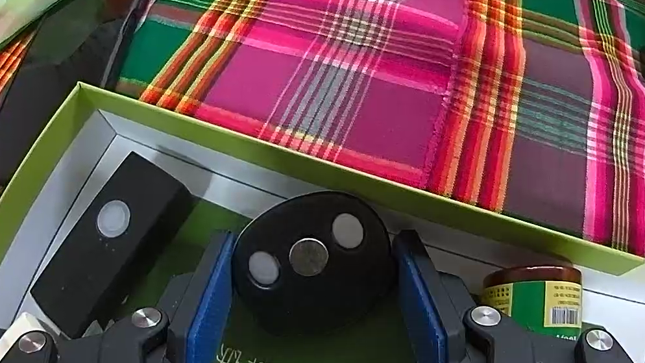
<question>If the left half of the photo were blacked out, could you still see the part of the green-rimmed box tray at (209, 133)?</question>
<answer>no</answer>
<question>If the image were rotated 180 degrees in its own plane, which side of the round black key fob would the red-lidded jar be on, right or left?</question>
<answer>left</answer>
<question>After a left-right flip of the image, is the round black key fob to the right or left of the red-lidded jar?</question>
<answer>right</answer>
